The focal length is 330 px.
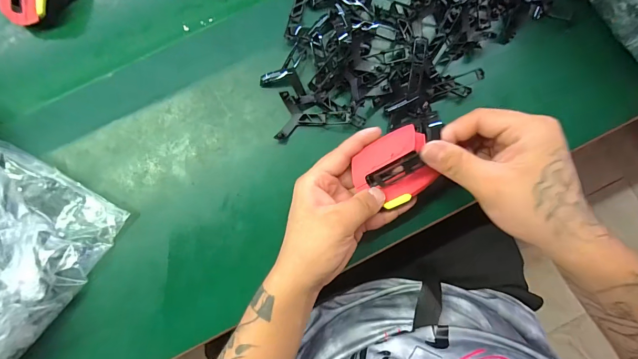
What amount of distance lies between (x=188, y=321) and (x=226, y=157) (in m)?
0.176

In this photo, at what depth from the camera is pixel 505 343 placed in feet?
1.011

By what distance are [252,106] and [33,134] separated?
227 mm

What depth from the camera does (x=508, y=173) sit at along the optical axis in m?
0.238

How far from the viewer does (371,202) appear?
291mm

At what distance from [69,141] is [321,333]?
0.343 meters

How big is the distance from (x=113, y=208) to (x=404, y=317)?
32.2 centimetres

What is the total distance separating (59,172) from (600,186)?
4.547 ft

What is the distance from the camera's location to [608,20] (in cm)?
33.1

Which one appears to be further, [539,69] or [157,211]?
[539,69]

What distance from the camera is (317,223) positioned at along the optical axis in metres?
0.276

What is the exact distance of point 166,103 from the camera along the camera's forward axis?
349 millimetres

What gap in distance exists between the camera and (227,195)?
0.345 metres

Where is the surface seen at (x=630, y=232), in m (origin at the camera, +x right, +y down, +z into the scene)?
(0.981, 0.168, 1.028)

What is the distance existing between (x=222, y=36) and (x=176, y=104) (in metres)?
0.091

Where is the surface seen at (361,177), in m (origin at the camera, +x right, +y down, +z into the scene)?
(0.040, -0.002, 0.306)

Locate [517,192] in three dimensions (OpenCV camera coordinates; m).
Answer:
(0.143, 0.009, 0.235)

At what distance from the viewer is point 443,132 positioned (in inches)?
10.65

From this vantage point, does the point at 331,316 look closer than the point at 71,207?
No

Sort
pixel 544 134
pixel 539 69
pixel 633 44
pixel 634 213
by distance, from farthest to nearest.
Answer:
1. pixel 634 213
2. pixel 539 69
3. pixel 633 44
4. pixel 544 134

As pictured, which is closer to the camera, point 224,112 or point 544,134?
point 544,134

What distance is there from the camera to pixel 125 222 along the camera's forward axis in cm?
33.6

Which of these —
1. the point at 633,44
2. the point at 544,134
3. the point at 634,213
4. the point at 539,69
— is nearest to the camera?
the point at 544,134
